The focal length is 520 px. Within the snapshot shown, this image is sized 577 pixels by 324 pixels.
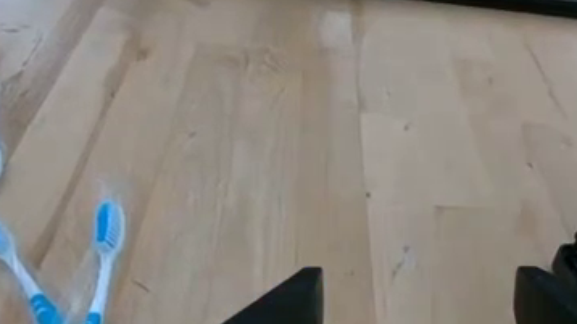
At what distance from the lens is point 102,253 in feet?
1.01

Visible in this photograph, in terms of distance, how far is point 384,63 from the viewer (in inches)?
18.61

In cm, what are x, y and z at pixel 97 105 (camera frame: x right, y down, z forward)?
(-13.7, -4.0, 40.9)

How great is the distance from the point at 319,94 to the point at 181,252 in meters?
0.18

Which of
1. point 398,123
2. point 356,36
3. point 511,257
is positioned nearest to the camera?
point 511,257

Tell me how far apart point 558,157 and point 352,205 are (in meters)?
0.18

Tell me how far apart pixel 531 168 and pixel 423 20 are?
225 mm

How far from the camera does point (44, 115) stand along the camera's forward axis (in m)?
0.40

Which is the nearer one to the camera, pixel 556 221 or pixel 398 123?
pixel 556 221

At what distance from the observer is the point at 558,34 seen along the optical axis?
534mm

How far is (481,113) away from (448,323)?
209mm

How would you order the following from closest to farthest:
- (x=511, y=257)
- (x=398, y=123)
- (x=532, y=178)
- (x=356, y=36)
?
(x=511, y=257), (x=532, y=178), (x=398, y=123), (x=356, y=36)

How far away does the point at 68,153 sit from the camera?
369 mm

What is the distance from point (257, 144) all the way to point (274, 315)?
30.9 cm

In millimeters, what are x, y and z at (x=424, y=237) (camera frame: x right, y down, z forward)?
(88, 49, 327)

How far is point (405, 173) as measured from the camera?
370 mm

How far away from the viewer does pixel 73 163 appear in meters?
0.36

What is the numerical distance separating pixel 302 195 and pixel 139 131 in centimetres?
12.8

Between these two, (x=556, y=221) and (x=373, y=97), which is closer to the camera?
(x=556, y=221)

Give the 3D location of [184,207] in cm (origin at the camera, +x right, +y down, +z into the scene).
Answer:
(-6.4, 2.9, 34.0)

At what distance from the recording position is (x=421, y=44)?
1.649 ft

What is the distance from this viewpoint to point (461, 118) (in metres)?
0.42

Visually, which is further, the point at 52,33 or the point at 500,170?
the point at 52,33
